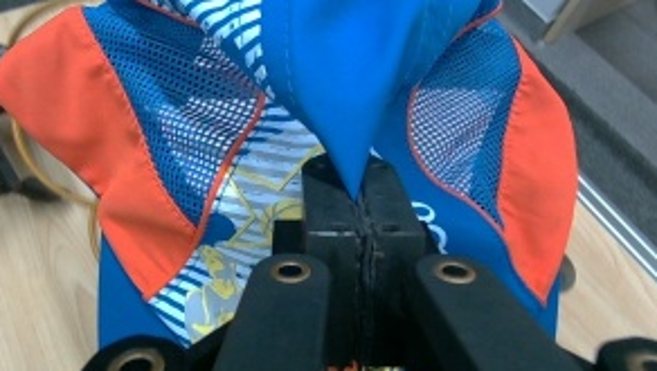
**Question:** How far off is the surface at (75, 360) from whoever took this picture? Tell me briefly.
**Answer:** 379 mm, roughly.

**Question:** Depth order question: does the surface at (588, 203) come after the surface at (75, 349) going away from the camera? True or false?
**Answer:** True.

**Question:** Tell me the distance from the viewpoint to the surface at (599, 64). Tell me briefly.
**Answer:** 1551 mm or so.

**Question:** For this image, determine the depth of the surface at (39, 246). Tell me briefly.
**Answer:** I'd estimate 418 mm.

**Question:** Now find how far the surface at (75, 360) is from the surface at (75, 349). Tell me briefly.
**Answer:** It comes to 9 mm.

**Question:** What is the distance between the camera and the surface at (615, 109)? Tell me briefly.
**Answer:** Maybe 1461 mm.

